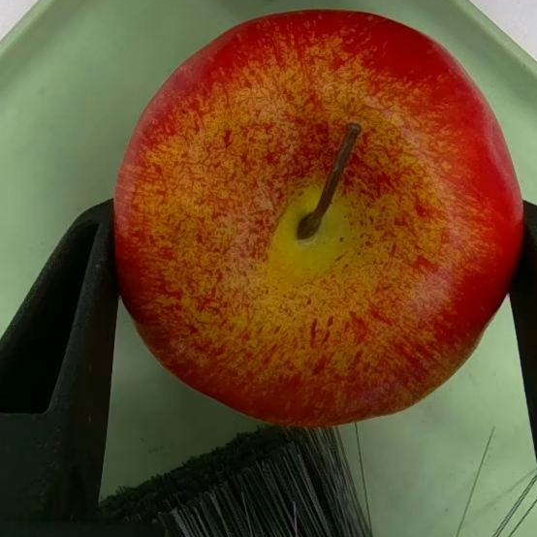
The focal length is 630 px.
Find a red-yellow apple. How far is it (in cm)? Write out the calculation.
Location: (316, 215)
Endpoints: (318, 10), (318, 425)
Span in pixels = 425 - 10 = 415 px
Actual span ≈ 6.9 cm
Depth = focal length × actual span / span in pixels = 630 × 6.9 / 415 = 10.5 cm
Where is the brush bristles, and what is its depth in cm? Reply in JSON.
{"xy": [248, 507], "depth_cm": 13.4}
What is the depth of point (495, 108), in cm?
17.2
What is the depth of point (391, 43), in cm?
10.1
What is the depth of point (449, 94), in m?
0.099
